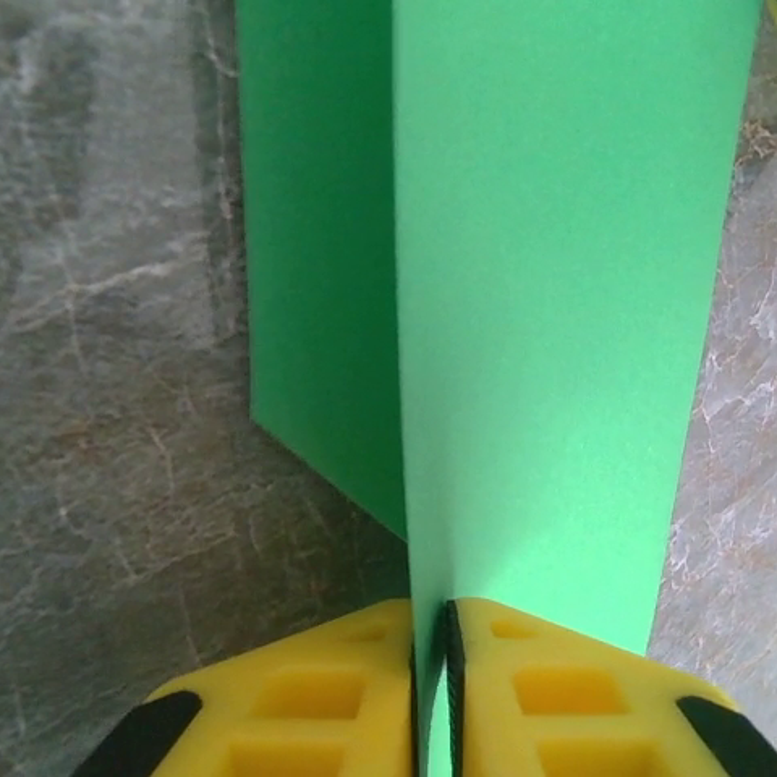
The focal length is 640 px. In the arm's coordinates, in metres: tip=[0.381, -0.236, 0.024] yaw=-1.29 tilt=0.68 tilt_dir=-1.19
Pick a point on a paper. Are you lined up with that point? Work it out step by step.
Paper: pixel (567, 292)
Spot straight below the gripper: (397, 590)
Error right in the picture ≈ 0.032 m
Error up in the picture ≈ 0.043 m
Picture right, in the arm's axes = (cos(yaw), sin(yaw)) = (cos(-1.29), sin(-1.29)) = (0.277, -0.961)
Picture up, in the arm's axes = (-sin(yaw), cos(yaw)) = (0.961, 0.277)
Move = error right × picture right + error up × picture up = 0.032 × (0.277, -0.961) + 0.043 × (0.961, 0.277) = (0.050, -0.019) m
Target = tip + move = (0.381, -0.236) + (0.050, -0.019) = (0.431, -0.255) m
Length of the move = √(0.050² + (-0.019)²) = 0.053 m
Lined up (within 0.02 m)? 0.053 ≥ 0.02, so no
